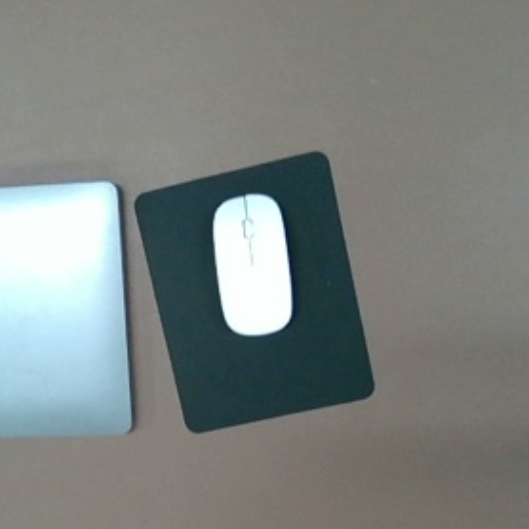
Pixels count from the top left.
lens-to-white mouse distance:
0.586 m
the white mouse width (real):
0.056 m
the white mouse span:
0.113 m
